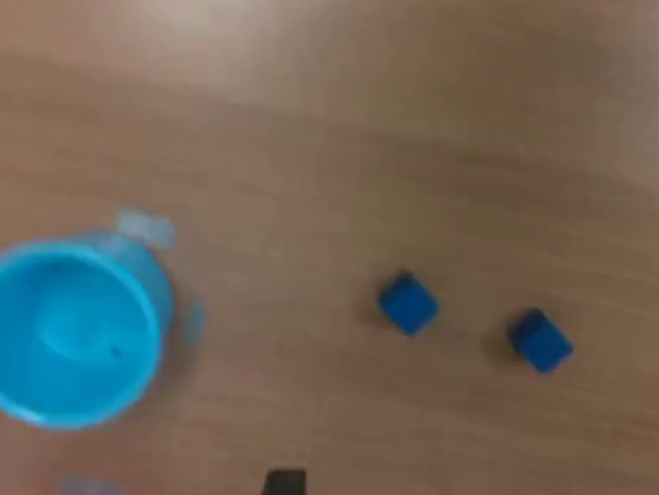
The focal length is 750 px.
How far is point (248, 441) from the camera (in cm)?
48.0
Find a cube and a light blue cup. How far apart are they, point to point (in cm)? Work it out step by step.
Cube: at (536, 339), depth ≈ 44.9 cm
Light blue cup: at (72, 314), depth ≈ 45.3 cm
Difference in the image plane ≈ 27.6 cm
Depth difference = 45.3 - 44.9 = 0.4 cm
Straight-line distance = √(difference in the image plane² + depth difference²) = √(27.6² + 0.4²) = 27.6 cm
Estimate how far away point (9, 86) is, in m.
0.433
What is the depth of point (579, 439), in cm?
49.2
